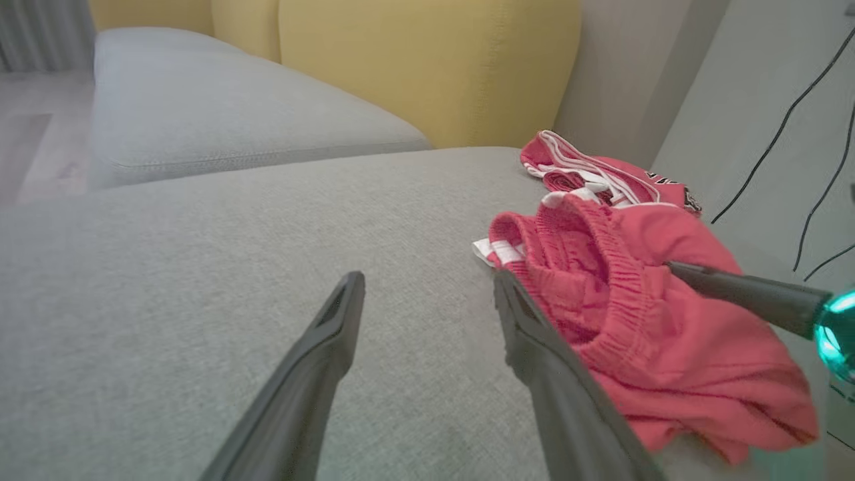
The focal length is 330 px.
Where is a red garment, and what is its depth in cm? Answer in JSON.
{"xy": [696, 371], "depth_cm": 14.3}
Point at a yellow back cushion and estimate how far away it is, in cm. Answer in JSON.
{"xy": [458, 62], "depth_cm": 63.7}
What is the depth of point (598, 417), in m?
0.06
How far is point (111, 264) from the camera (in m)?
0.17
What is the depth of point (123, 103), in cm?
53.2
